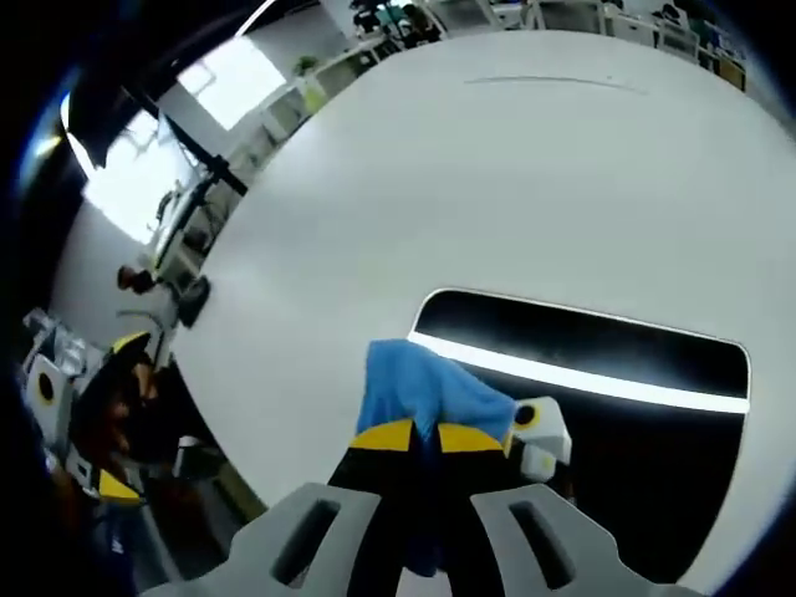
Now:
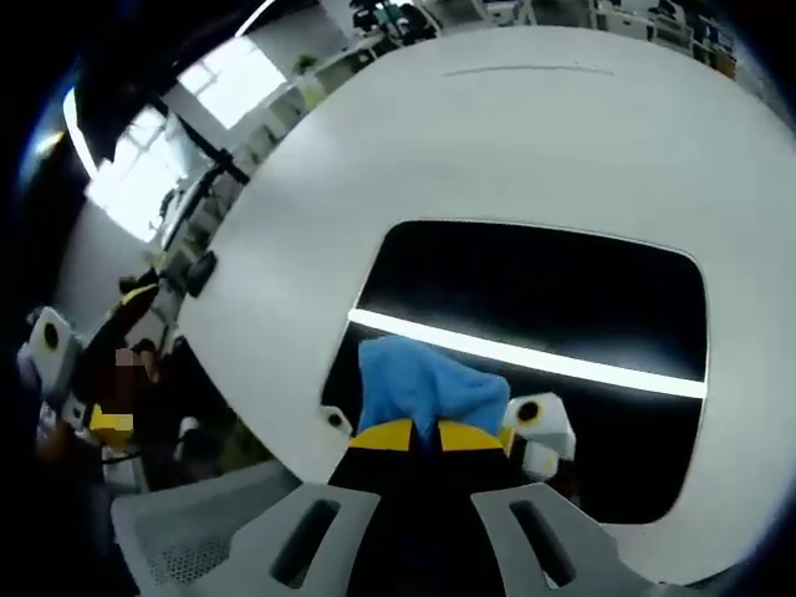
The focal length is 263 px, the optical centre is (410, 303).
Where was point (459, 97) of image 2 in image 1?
[486, 109]
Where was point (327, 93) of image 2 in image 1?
[329, 97]
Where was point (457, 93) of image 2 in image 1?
[482, 104]
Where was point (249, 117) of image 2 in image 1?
[248, 118]
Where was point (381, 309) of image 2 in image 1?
hidden
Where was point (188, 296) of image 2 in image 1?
[181, 325]
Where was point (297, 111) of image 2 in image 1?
[298, 113]
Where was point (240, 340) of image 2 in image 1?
[241, 394]
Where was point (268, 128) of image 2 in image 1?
[267, 130]
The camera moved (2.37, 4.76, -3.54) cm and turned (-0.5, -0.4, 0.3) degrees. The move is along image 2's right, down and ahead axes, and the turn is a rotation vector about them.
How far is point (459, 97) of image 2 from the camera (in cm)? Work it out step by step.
Same point in image 1: (486, 109)
Lens distortion: too large to triangulate
Depth ≈ 27.3 cm
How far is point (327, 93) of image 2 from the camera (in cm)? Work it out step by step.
Same point in image 1: (329, 97)
Lens distortion: too large to triangulate
Depth ≈ 273.5 cm
